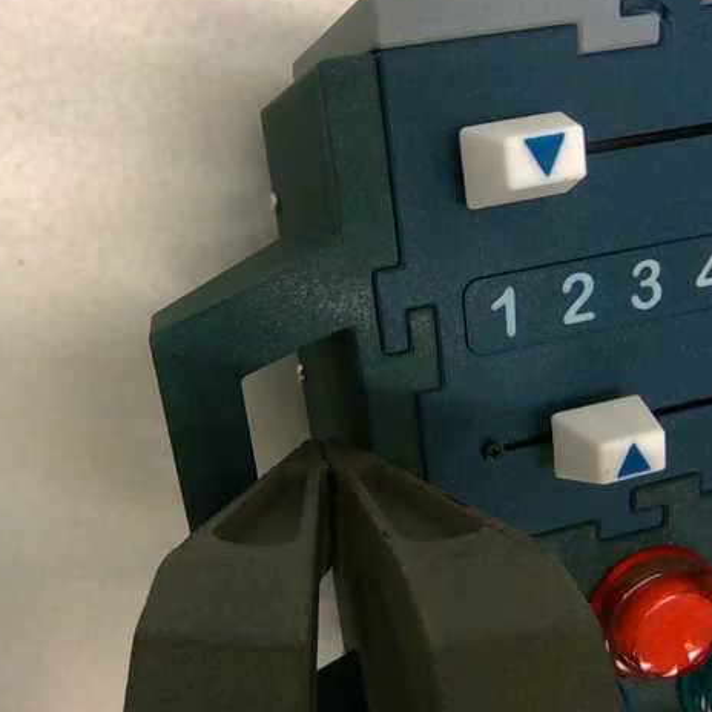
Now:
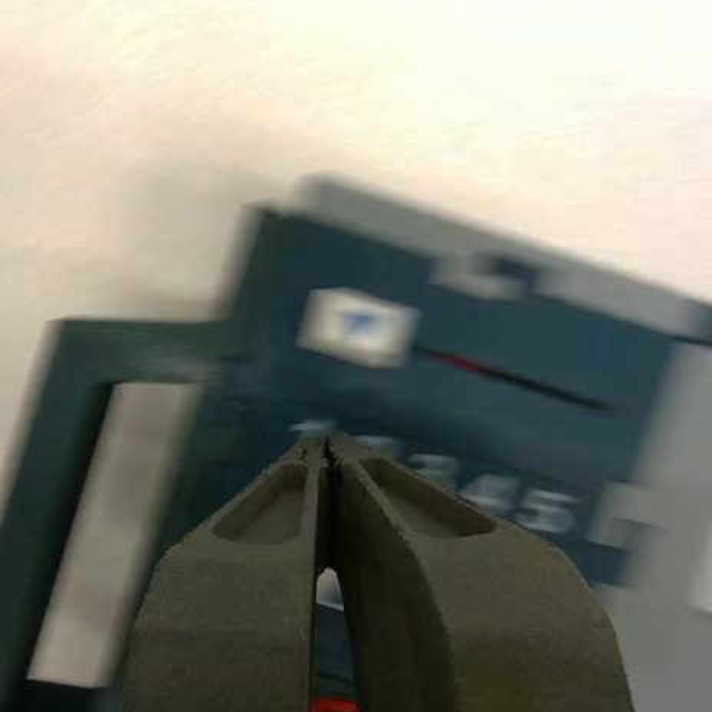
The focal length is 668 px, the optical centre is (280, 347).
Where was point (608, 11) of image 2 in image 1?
out of view
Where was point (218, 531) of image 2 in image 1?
on the gripper
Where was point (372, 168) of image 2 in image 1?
out of view
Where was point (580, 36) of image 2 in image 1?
out of view
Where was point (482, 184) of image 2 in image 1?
out of view
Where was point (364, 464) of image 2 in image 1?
on the gripper
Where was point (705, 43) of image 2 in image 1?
out of view
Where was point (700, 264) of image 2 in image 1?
out of view
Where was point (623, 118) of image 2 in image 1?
out of view
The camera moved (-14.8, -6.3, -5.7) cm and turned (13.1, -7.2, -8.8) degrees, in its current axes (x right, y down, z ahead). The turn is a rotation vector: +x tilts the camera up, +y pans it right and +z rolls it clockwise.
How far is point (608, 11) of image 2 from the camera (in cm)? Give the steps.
In image 1: out of view, so can't triangulate
Depth ≈ 24.9 cm
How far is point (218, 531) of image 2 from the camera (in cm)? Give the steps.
In image 1: it moves with the camera, so can't triangulate
Depth ≈ 9.1 cm
